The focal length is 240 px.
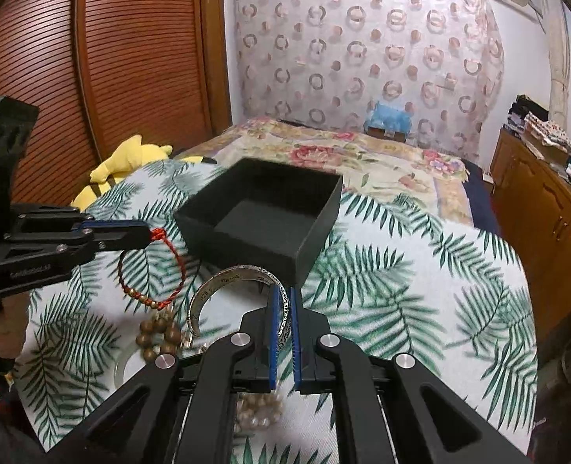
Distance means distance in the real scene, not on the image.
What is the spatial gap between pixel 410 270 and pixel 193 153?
1.059 metres

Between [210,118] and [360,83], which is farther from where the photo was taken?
[360,83]

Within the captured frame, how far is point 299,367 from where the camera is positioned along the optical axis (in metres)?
0.071

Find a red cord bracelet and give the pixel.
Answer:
(179, 263)

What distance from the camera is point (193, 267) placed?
237 mm

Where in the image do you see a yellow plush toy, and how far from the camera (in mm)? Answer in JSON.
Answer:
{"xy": [129, 160], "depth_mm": 611}

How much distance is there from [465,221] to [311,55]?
69.08 inches

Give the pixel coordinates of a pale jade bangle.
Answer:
(123,364)

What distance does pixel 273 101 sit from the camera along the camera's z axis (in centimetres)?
202.9

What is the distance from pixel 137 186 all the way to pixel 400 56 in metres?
1.977

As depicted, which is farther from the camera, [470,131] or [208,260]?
[470,131]

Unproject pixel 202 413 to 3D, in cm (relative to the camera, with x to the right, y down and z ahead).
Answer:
(-2.1, 4.6, 4.6)

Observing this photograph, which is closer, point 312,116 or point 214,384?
point 214,384

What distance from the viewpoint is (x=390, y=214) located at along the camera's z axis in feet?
0.943

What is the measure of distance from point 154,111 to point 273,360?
1228 mm

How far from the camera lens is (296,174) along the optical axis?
0.270 m

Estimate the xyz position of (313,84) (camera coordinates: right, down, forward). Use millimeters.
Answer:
(237, -1262, 1781)

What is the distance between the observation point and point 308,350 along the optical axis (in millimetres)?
77

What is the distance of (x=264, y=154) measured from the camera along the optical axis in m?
1.135

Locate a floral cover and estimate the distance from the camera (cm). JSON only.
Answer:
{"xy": [364, 156], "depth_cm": 109.4}

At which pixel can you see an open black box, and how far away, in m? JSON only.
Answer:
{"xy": [246, 250], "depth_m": 0.188}

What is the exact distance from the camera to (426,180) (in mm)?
930

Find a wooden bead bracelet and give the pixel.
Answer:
(160, 335)
